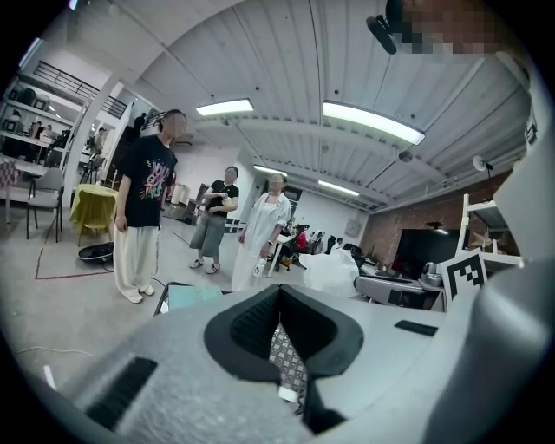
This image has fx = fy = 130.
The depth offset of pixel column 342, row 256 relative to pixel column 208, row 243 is -1.4 meters.
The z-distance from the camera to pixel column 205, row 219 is 1.7 meters.
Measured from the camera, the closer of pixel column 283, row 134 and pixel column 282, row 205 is pixel column 282, row 205.
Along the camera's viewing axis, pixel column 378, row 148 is 1.7 meters out.
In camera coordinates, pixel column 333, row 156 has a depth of 2.8 meters.
